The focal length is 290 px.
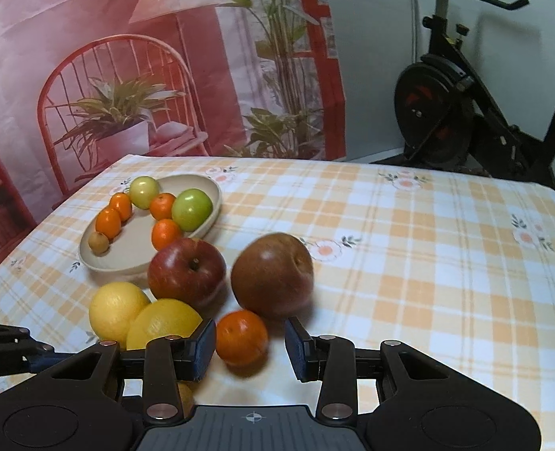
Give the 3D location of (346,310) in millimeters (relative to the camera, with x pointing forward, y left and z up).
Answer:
(227, -56, -67)

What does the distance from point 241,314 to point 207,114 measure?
70.3cm

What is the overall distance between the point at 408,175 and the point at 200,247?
301 mm

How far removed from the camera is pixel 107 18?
0.491 metres

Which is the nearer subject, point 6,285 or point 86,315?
point 86,315

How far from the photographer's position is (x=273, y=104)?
0.855 meters

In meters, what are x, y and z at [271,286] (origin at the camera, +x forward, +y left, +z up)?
(0.202, 0.004, -0.042)

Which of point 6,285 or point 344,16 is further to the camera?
point 344,16

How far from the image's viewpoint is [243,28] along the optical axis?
0.691 metres

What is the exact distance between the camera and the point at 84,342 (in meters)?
0.229

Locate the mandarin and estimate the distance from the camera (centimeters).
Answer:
[242, 337], 18.7 centimeters

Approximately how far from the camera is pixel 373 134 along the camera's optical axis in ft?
4.773

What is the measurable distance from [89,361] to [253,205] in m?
0.312

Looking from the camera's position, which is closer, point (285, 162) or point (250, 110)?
point (285, 162)

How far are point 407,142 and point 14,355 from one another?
60.47 inches

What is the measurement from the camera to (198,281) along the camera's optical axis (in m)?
0.221

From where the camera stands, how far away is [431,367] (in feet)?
0.233

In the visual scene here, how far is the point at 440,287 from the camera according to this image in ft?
0.740
